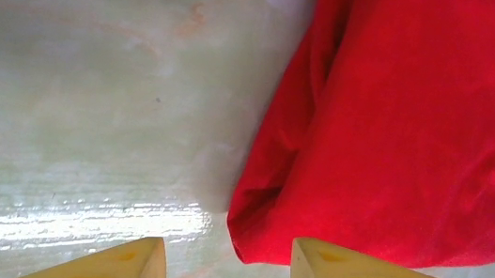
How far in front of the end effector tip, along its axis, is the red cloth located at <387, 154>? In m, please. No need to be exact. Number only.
0.07

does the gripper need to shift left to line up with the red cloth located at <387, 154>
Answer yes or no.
No.

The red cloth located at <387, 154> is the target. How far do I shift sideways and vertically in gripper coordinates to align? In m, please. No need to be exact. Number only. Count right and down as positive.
0.07, 0.02

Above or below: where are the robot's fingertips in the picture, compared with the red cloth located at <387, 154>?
Below.

